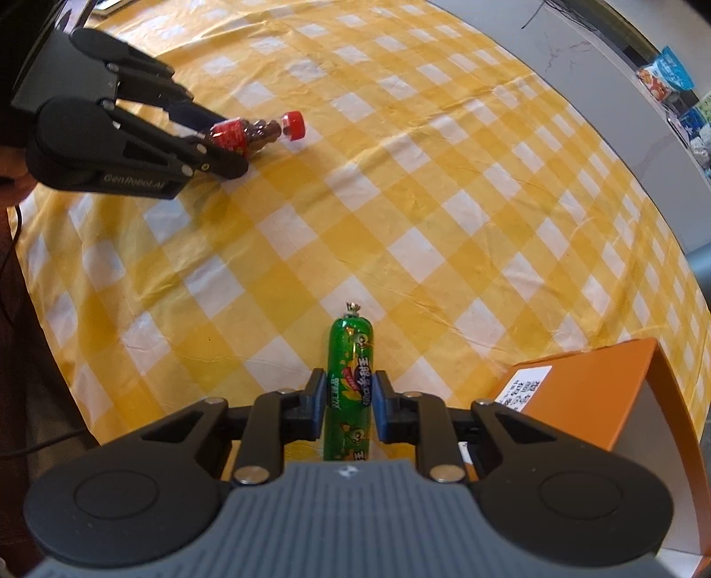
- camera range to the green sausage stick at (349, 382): 13.5 cm
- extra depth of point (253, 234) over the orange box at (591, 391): 8.9 cm
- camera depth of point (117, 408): 15.3 cm
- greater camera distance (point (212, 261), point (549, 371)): Point (212, 261)
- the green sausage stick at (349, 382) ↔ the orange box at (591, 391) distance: 10.2 cm
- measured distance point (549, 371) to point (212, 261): 19.8 cm
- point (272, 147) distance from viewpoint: 21.3 cm
